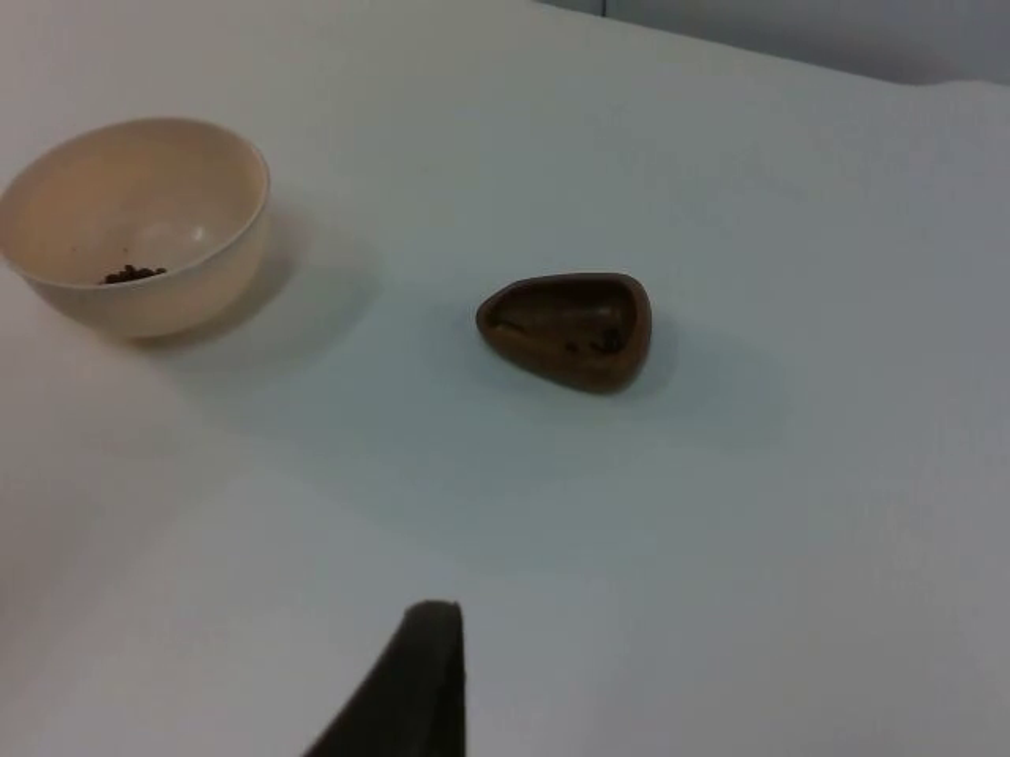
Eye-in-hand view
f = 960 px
So how far away from us is the cup at (568, 330) in this picture? Measure in centimetres. -> approximately 52.8 centimeters
Would a 15 centimeters slot accommodate the cup at (568, 330) widthwise? Write 1 for yes and 0 for no. -> 1
From the camera, how far is the bowl at (139, 196)? Measure in centimetres. -> approximately 58.4 centimeters
